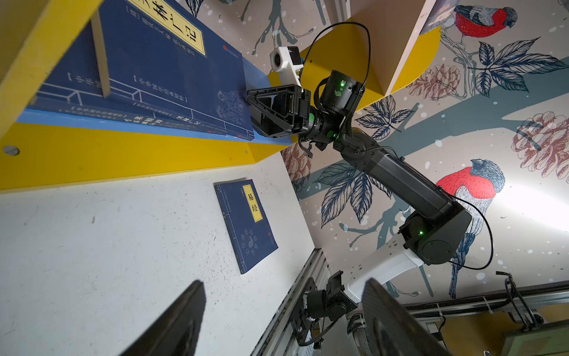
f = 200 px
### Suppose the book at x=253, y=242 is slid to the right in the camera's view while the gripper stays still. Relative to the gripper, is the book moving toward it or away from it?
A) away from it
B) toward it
B

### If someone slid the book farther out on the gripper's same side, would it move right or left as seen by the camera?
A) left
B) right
A

